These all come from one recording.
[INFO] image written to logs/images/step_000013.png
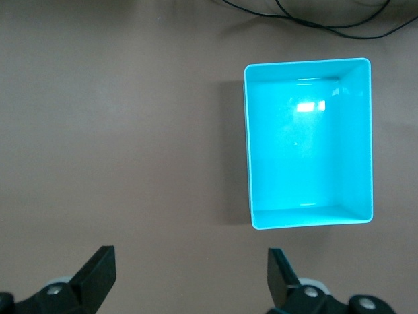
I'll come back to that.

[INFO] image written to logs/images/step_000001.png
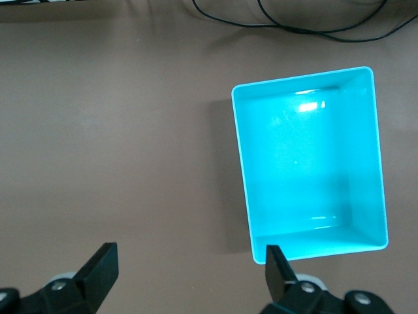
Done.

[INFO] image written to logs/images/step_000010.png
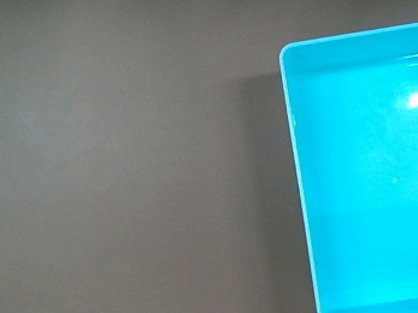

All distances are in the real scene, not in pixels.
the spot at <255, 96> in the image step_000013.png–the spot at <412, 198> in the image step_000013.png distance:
44 centimeters
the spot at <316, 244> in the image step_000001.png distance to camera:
48 centimeters
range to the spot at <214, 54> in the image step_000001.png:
53 centimeters
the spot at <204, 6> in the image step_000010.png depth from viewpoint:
59 centimeters
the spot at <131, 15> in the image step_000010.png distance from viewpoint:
61 centimeters
